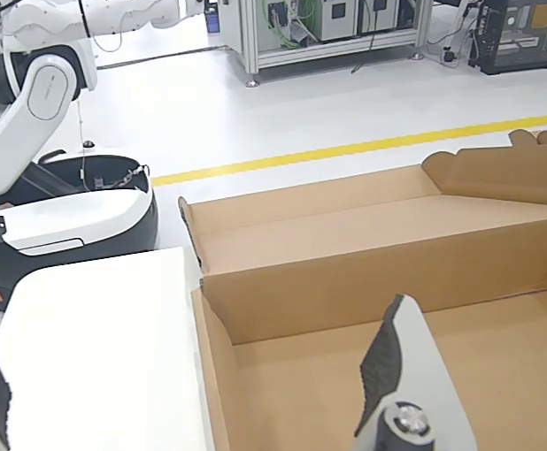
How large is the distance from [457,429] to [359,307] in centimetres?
27.2

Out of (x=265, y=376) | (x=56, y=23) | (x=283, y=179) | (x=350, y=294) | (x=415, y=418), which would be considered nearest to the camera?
(x=415, y=418)

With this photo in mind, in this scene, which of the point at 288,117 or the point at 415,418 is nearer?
the point at 415,418

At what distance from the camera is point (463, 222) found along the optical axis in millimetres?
387

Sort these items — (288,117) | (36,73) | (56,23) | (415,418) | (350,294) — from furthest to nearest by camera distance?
(288,117) → (36,73) → (56,23) → (350,294) → (415,418)

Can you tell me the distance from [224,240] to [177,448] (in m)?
0.24

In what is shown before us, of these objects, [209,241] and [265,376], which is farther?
[209,241]

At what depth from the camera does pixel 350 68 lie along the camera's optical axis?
3147 mm

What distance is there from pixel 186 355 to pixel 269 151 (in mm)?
2002

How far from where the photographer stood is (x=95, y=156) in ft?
5.03

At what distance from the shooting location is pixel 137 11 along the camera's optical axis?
0.97 meters

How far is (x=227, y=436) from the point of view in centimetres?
20.5

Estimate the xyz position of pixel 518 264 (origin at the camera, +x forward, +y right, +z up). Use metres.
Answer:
(0.377, 0.189, -0.032)

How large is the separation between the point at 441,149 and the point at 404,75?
987 millimetres

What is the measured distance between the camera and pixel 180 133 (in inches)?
99.45

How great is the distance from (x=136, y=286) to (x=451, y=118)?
2.36m

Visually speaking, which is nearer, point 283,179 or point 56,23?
point 56,23

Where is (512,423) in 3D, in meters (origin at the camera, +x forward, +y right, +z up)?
(0.291, 0.152, -0.126)

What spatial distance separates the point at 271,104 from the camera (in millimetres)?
2750

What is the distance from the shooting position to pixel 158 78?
10.956ft

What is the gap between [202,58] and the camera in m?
3.61

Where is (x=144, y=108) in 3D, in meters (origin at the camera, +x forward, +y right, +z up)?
(2.875, -0.865, 0.809)

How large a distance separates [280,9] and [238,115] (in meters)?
0.84
